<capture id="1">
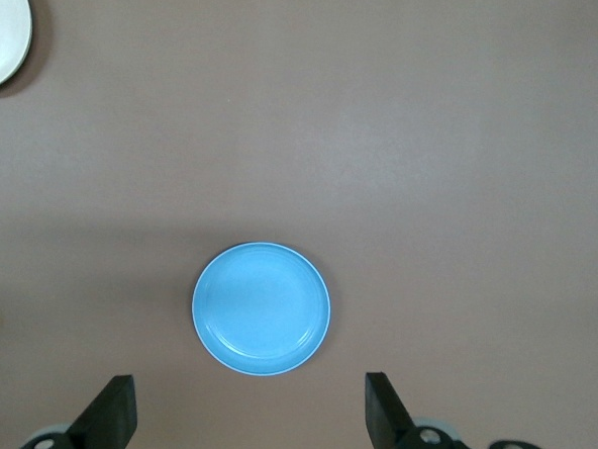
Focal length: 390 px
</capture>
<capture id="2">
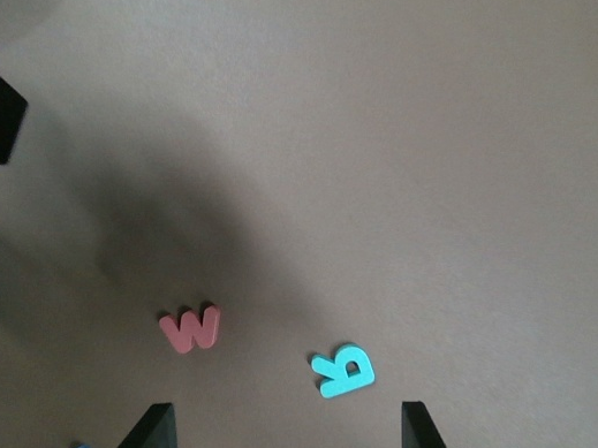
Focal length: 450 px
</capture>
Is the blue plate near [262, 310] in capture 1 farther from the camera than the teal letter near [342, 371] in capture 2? yes
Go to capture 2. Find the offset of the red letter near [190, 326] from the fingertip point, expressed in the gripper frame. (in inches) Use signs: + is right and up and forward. -2.6, 0.1, 4.3
